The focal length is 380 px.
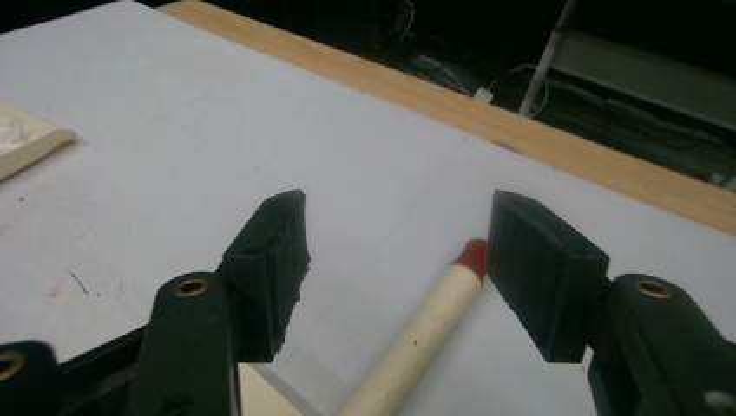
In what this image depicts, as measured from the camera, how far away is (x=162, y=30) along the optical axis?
46.1 cm

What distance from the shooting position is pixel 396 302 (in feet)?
0.747

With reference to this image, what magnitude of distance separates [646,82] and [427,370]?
156.4cm

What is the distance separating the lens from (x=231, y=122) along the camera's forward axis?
0.341m

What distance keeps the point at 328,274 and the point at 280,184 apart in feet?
0.297

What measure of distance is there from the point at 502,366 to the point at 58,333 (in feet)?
0.789

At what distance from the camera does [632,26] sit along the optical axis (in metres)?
1.239

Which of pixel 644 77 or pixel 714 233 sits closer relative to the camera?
pixel 714 233

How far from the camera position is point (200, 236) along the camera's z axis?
9.91 inches

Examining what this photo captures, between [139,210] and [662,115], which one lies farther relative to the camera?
[662,115]

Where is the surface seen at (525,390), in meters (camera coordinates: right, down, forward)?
(0.083, 0.096, 0.197)

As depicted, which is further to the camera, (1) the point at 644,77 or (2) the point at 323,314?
(1) the point at 644,77

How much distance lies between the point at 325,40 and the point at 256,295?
1.572 meters

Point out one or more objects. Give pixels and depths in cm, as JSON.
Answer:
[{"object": "cream handle", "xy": [417, 338], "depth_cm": 18.9}]

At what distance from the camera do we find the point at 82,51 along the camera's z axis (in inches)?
16.24

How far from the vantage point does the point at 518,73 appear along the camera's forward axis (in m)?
1.564

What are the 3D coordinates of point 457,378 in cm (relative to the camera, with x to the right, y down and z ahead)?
(4.8, 9.0, 19.9)

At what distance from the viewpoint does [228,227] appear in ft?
0.846
